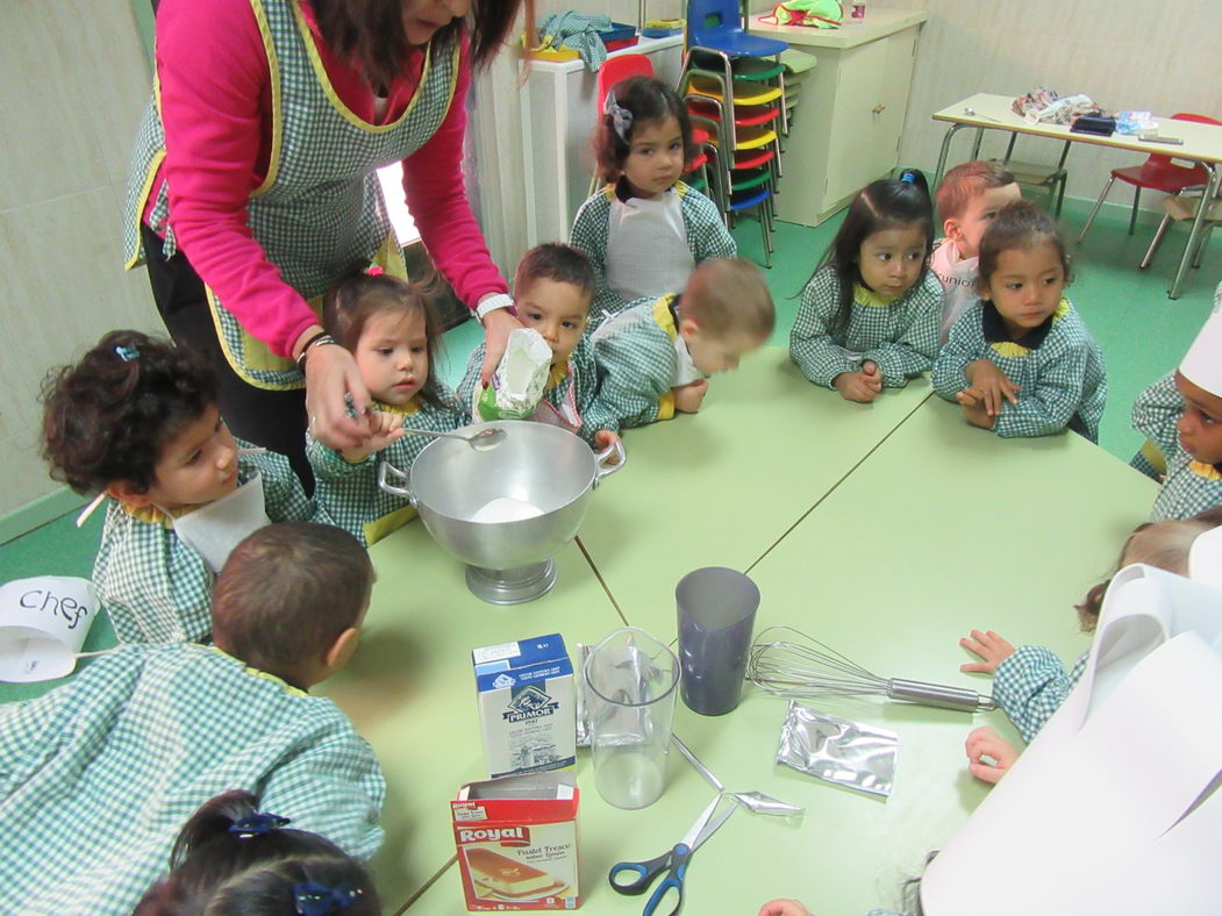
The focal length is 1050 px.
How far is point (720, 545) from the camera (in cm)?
133.9
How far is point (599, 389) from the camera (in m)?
1.648
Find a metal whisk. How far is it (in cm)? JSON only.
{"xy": [840, 675], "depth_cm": 114.8}
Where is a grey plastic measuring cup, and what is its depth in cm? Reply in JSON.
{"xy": [715, 636], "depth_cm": 103.7}
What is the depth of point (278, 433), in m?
1.499
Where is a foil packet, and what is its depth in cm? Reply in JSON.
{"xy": [838, 750], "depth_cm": 106.4}
